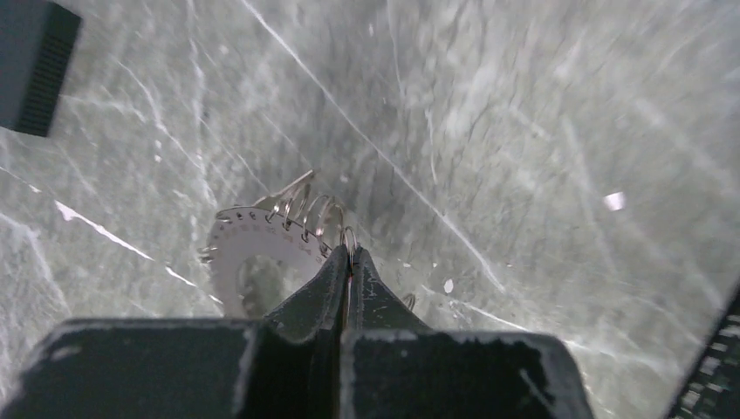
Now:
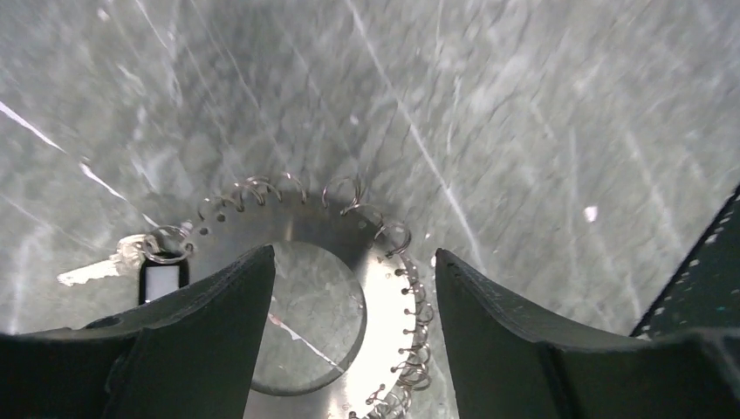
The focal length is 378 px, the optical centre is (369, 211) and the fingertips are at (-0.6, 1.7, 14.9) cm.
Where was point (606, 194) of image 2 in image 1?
[630, 175]
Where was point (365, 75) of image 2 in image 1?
[344, 137]
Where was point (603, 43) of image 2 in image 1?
[579, 16]
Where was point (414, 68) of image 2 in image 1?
[385, 116]
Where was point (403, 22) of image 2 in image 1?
[365, 79]
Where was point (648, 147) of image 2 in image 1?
[674, 108]
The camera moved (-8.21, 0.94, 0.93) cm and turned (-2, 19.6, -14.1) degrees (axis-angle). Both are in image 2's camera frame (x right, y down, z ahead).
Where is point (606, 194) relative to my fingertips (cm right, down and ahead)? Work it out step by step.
Same point in image 1: (630, 175)
Lens distortion: small
With the camera's turn undone = (630, 175) rotated by (2, -19.6, 14.1) degrees = (474, 209)
Shift in x = 474 - 606 = -132 px
Pixels from centre = 474 - 369 = 105 px
Depth = (focal length × move right - pixels from centre × move ahead) / shift = (378 × (-8.21) - 105 × 0.93) / (-132) = (-3103.38 - 97.65) / (-132) = -3201.03 / (-132) = 24.3 cm
Right of the camera ≈ 15.5 cm
Down from the camera ≈ -1.1 cm
From the fingertips = (right, down, depth) - fingertips = (15.5, -1.1, 24.3) - (-0.6, 1.7, 14.9) = (16.1, -2.8, 9.4) cm
Between the fingers? no
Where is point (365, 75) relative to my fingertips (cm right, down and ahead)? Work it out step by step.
Same point in image 1: (344, 137)
Lens distortion: small
With the camera's turn undone = (344, 137) rotated by (2, -19.6, 14.1) degrees = (229, 96)
Shift in x = 229 - 365 = -136 px
Pixels from centre = 229 - 369 = -140 px
Depth = (focal length × move right - pixels from centre × move ahead) / shift = (378 × (-8.21) - (-140) × 0.93) / (-136) = (-3103.38 - (-130.2)) / (-136) = -2973.18 / (-136) = 21.9 cm
Right of the camera = (x - centre x) × depth / focal length = (365 - 369) × 21.9 / 378 = -0.2 cm
Down from the camera = (y - centre y) × depth / focal length = (75 - 211) × 21.9 / 378 = -7.9 cm
From the fingertips = (right, down, depth) - fingertips = (-0.2, -7.9, 21.9) - (-0.6, 1.7, 14.9) = (0.4, -9.6, 7.0) cm
Between the fingers? no
